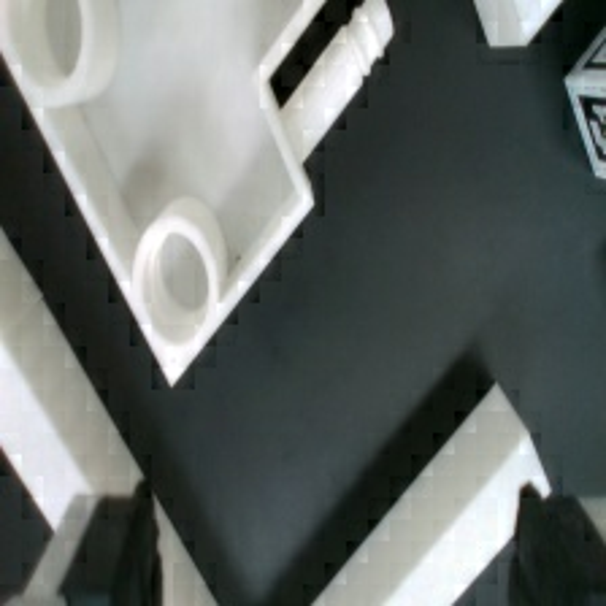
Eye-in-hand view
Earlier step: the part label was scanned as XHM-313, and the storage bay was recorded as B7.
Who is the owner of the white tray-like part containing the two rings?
Cannot be determined from the photo.
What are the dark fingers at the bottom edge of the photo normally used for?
They are normally used for grasping and holding objects.
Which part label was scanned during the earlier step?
The part label scanned was XHM-313.
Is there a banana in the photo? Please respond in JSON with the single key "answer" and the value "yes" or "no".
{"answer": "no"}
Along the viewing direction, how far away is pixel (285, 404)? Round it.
The camera is separated from pixel (285, 404) by 21cm.
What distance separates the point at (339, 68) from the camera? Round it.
The point at (339, 68) appears at a camera distance of 16cm.
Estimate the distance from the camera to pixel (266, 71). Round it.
Along the camera's viewing axis, pixel (266, 71) is 15cm out.
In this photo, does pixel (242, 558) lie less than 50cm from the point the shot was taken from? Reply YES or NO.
YES
